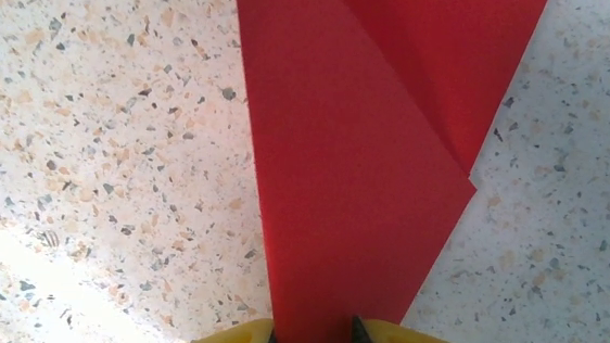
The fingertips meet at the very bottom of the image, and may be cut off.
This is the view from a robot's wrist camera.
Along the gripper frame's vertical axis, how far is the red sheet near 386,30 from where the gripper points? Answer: 5.8 cm up.
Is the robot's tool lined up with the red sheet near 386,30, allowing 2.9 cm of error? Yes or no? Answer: No.
